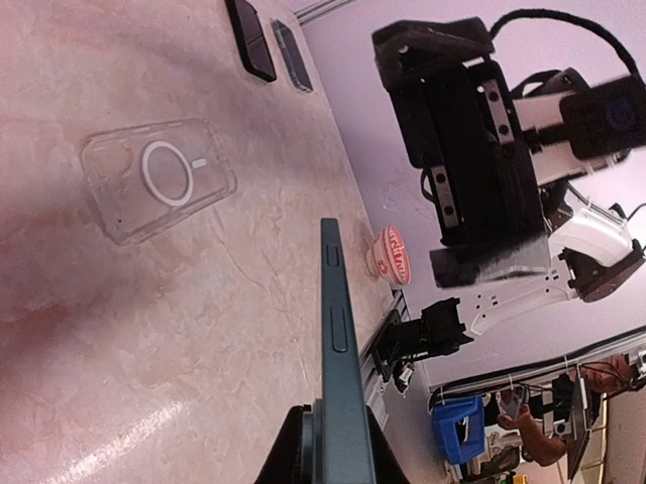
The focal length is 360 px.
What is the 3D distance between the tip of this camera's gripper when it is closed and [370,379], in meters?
0.447

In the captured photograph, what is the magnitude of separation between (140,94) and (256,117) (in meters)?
0.190

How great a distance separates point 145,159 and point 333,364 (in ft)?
0.770

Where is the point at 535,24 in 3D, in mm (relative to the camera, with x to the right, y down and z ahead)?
(488, -504, 614)

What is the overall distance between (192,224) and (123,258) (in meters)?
0.076

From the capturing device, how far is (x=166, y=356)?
21.0 centimetres

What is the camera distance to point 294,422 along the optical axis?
81mm

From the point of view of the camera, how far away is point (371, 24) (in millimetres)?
760

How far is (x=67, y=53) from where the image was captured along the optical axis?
0.594 feet

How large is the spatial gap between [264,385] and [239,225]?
0.488 feet

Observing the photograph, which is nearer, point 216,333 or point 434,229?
point 216,333

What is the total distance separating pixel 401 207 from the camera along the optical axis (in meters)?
0.804

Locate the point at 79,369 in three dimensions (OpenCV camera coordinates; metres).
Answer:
(-0.131, 0.068, 0.151)

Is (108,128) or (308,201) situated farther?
(308,201)

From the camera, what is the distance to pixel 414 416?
0.656 metres

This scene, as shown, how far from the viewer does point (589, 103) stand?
0.132m

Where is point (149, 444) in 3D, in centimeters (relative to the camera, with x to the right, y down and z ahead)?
(-10.5, 12.1, 17.3)

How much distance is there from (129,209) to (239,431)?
0.183 m

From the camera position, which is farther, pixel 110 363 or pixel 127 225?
pixel 127 225

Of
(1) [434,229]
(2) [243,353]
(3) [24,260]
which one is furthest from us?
(1) [434,229]

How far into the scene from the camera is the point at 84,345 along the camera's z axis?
159 millimetres

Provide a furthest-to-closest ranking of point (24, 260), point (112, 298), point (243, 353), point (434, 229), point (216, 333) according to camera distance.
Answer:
point (434, 229) > point (243, 353) > point (216, 333) > point (112, 298) > point (24, 260)

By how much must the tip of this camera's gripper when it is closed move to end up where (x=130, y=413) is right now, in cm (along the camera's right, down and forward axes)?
(-11.4, 4.9, 7.6)

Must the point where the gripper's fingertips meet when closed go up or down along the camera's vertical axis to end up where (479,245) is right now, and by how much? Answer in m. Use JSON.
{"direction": "up", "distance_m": 0.049}

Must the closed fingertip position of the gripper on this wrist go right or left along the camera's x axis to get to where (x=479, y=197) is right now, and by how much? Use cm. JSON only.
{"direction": "right", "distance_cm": 8.7}

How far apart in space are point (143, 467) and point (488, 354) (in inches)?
31.63

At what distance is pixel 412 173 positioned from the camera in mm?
783
